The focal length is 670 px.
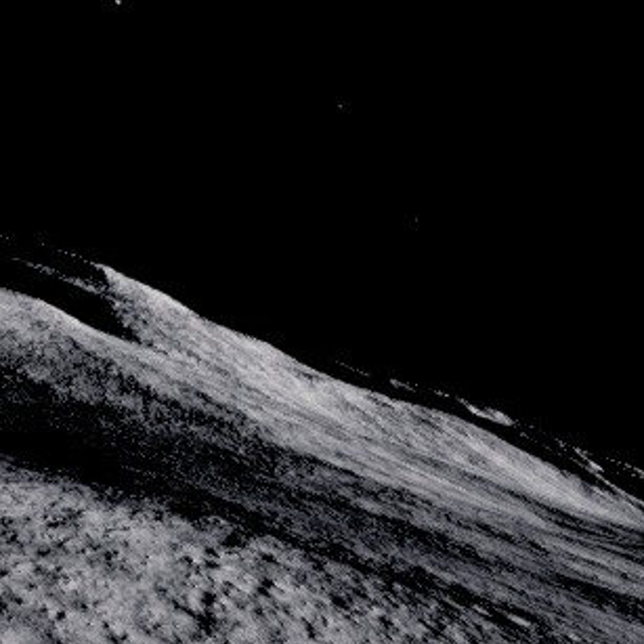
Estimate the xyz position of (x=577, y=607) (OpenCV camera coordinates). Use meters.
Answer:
(11.15, 12.74, 28.81)

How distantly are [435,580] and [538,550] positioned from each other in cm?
2653

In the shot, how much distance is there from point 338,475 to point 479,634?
160ft

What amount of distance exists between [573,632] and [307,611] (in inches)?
480

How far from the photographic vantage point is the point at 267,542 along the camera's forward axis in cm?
2522

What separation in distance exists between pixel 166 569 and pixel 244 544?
26.2 feet

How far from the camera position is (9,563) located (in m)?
12.0

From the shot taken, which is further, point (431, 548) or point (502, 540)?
point (502, 540)

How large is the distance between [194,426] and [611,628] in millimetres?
54826

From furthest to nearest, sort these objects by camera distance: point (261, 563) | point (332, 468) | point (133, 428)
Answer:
point (332, 468), point (133, 428), point (261, 563)

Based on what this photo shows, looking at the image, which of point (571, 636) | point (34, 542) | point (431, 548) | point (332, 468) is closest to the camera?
point (34, 542)

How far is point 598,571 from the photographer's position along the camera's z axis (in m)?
47.2

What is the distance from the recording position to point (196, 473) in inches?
1765

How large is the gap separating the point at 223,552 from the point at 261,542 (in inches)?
186

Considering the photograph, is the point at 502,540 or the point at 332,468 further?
the point at 332,468

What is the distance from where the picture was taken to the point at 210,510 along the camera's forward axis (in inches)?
1211

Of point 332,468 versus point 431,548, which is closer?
point 431,548

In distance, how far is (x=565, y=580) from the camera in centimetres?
3744

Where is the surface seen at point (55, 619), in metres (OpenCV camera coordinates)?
(-4.16, 4.70, 9.60)

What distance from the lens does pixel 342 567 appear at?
24041 mm

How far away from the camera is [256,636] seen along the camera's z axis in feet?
40.0

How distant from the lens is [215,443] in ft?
214

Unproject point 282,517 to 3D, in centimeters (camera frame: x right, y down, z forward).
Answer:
(-215, 1064, 3443)
